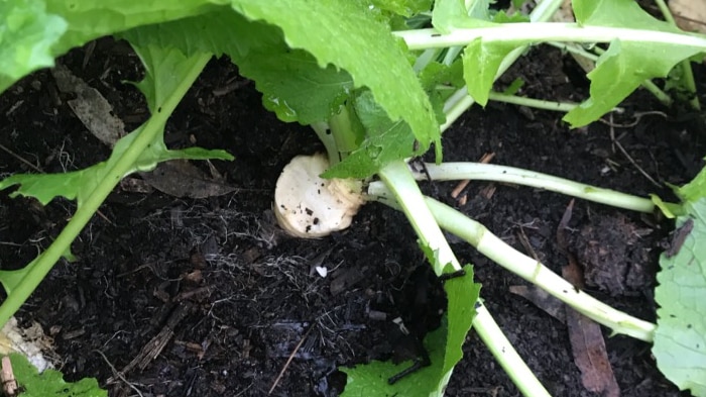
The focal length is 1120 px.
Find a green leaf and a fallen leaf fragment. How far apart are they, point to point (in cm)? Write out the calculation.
Green leaf: pixel (257, 62), depth ≈ 55.1 cm
Fallen leaf fragment: pixel (185, 181), depth ≈ 64.5 cm
Gap in the image plane ≈ 7.6 cm
Depth gap = 64.5 - 55.1 = 9.4 cm
Total distance = sqrt(gap in the image plane^2 + depth gap^2) = sqrt(7.6^2 + 9.4^2) = 12.1 cm
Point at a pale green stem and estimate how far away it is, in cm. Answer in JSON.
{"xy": [523, 267], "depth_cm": 61.4}
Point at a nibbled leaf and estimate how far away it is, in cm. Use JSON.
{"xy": [374, 141], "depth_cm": 57.8}
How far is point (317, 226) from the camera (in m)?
0.644
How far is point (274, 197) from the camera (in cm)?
64.5
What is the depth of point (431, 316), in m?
0.641
